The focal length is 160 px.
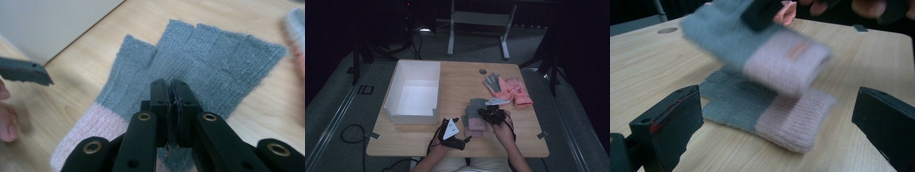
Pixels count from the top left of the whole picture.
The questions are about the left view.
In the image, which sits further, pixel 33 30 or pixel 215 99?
pixel 33 30

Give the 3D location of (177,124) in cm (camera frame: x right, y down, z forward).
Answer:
(1.3, 2.0, 8.3)

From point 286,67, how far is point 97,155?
0.257 m

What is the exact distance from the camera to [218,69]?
12.0 centimetres

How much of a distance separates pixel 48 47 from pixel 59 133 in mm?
123

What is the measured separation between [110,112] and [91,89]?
0.291ft

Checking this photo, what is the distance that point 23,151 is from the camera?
0.561 feet

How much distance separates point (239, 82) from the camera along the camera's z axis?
0.353 ft

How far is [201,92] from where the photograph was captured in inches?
4.56

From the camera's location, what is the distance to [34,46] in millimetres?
203

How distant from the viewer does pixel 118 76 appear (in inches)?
5.63

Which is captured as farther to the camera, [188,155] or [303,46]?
[303,46]

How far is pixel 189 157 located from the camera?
8.8 centimetres

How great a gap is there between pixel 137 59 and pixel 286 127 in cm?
17.8

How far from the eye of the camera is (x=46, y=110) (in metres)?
0.193

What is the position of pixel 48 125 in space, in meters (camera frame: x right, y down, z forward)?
(-0.124, 0.047, 0.184)

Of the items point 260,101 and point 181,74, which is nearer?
point 181,74

